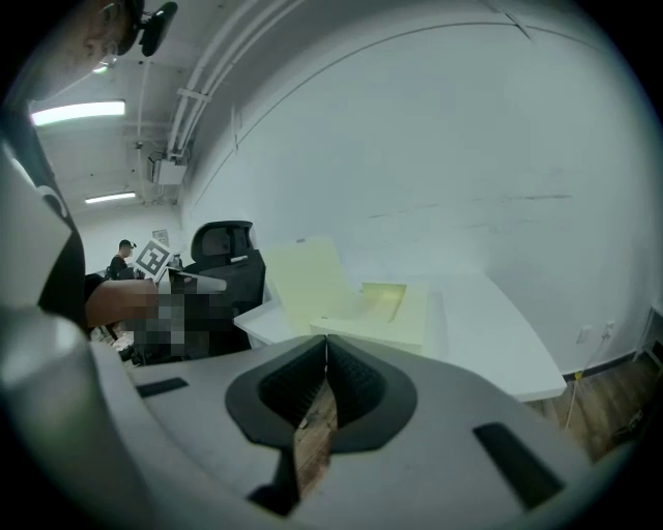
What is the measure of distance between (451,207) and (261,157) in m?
1.403

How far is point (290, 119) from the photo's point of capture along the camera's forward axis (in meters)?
0.892

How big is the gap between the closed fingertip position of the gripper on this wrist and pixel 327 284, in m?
0.413

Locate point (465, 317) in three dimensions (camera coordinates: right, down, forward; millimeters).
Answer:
(347, 143, 318)

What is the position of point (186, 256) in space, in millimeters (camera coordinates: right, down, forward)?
(-4055, -156, 3506)

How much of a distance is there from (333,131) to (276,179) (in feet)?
1.812

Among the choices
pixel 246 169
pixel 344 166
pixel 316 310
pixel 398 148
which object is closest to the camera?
pixel 316 310

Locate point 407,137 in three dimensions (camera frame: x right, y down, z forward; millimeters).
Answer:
(358, -581, 573)

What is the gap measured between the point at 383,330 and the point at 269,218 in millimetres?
1204

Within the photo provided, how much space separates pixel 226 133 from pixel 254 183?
110.5 cm

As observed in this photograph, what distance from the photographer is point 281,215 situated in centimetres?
112.3

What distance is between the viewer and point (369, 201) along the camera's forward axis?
0.753 m

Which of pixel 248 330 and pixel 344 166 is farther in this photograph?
pixel 344 166

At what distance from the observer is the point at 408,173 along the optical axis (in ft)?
2.030

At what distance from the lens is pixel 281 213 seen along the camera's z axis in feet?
3.671

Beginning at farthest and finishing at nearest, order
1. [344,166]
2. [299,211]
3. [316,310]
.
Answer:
[299,211] > [344,166] > [316,310]

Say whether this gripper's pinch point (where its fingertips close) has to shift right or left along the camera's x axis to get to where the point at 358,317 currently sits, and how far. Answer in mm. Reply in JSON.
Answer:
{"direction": "right", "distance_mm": 90}

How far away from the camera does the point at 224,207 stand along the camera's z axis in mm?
1651

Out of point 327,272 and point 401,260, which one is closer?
point 327,272

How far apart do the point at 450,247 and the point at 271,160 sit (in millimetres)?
1319

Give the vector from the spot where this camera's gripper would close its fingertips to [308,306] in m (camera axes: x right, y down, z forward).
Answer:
(-0.058, 0.076, 0.328)

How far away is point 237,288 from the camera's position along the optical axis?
2.381 ft

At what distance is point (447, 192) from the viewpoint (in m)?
0.550

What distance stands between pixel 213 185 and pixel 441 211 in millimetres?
2542

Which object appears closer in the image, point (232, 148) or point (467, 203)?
point (467, 203)

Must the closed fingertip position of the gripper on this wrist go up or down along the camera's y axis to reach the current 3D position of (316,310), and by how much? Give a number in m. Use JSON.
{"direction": "down", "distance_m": 0.090}

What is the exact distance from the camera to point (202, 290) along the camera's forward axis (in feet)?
0.876
